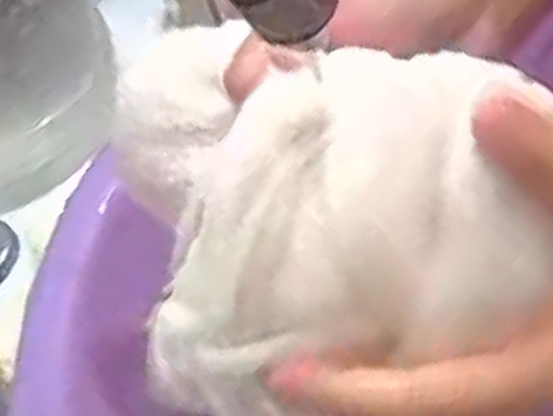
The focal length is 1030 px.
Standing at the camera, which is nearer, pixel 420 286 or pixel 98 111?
pixel 420 286

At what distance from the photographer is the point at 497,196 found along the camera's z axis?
255 mm

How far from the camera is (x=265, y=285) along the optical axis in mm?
285

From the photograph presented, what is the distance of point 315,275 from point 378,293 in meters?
0.019

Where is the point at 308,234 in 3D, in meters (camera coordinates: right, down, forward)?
(0.009, 0.007, 0.280)

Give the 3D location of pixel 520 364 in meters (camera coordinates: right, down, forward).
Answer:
(0.065, 0.042, 0.272)

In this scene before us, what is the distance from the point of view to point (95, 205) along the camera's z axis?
44.6cm

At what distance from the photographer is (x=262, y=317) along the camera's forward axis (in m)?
0.287

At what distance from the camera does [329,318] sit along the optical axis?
0.921ft

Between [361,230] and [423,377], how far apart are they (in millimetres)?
43

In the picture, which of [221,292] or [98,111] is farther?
[98,111]

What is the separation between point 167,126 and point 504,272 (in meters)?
0.125

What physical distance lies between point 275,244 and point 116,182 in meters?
0.180

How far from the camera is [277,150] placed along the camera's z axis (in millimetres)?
287

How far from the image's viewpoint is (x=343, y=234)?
27.6 centimetres

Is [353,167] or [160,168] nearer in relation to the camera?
[353,167]

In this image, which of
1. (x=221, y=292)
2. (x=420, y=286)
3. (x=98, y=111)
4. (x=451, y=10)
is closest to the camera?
(x=420, y=286)

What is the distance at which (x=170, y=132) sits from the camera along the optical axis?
33.0cm

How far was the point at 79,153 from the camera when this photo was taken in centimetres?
49.2

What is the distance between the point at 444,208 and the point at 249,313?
63 mm

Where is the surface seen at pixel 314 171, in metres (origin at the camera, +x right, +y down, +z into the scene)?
(0.010, -0.010, 0.280)

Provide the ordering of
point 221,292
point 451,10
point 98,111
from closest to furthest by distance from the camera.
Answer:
point 221,292 → point 451,10 → point 98,111

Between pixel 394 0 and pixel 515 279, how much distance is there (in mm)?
110
